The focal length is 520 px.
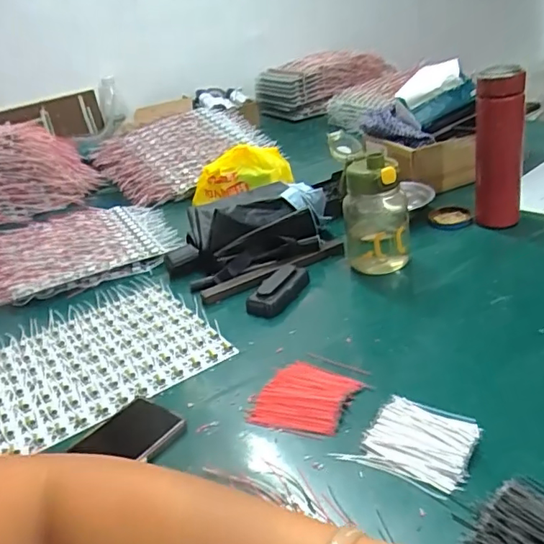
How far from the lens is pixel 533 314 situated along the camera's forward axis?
0.60 m

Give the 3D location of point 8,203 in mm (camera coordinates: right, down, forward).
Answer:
(-587, -153, 1170)

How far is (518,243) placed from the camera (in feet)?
2.46

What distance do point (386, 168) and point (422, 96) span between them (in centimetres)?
38.6

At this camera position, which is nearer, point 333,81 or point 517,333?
point 517,333

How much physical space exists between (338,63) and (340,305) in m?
1.02

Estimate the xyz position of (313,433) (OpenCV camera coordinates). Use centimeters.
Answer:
(3.9, 15.3, 49.6)

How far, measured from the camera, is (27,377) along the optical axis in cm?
63.5

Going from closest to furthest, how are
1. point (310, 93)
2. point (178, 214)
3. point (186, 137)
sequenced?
point (178, 214) < point (186, 137) < point (310, 93)

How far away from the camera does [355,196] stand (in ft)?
2.35

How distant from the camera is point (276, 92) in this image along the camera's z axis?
1530 millimetres

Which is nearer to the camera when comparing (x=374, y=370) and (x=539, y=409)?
(x=539, y=409)

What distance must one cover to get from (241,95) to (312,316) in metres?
1.04

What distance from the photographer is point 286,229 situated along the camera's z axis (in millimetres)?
805

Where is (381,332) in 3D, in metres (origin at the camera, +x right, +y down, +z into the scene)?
(0.130, 0.071, 0.622)

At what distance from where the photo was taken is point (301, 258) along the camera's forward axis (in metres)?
0.79

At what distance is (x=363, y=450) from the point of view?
463mm

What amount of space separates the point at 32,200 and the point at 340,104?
2.666ft

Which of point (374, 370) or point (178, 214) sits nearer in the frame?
point (374, 370)

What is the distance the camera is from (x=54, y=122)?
1.43 meters

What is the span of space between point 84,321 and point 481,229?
0.60 m

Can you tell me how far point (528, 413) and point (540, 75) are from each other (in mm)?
1656

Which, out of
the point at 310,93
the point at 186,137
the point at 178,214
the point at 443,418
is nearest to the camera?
the point at 443,418
